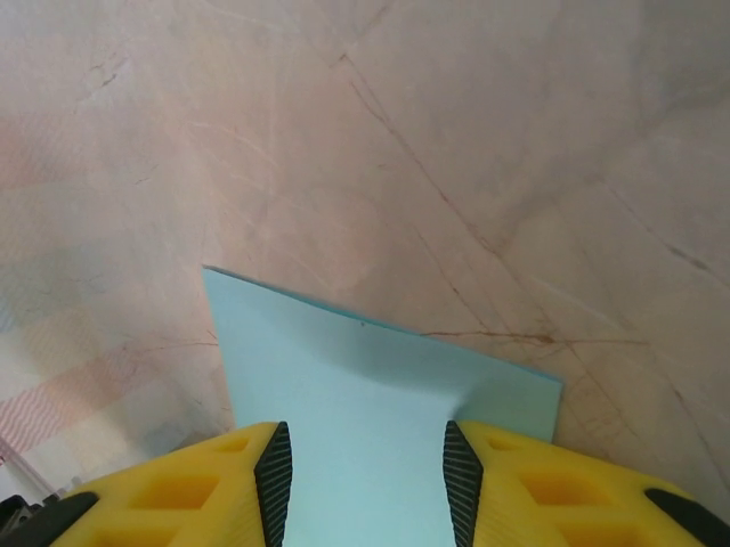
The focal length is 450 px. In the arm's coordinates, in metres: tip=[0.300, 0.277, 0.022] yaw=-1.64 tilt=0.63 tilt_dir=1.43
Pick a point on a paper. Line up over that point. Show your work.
Paper: pixel (365, 388)
Where the gripper would land: (395, 414)
Offset right in the picture: about -0.008 m
Offset up in the picture: about 0.003 m
Picture right, in the arm's axes = (cos(yaw), sin(yaw)) = (cos(-1.64), sin(-1.64)) = (-0.069, -0.998)
Picture up, in the arm's axes = (-sin(yaw), cos(yaw)) = (0.998, -0.069)
Move = offset right * picture right + offset up * picture up = -0.008 * (-0.069, -0.998) + 0.003 * (0.998, -0.069) = (0.004, 0.008) m
Target = tip + move = (0.300, 0.277) + (0.004, 0.008) = (0.304, 0.285) m
Distance to move = sqrt(0.004^2 + 0.008^2) = 0.009 m
Lined up before moving (within 0.02 m)? 0.009 < 0.02, so yes
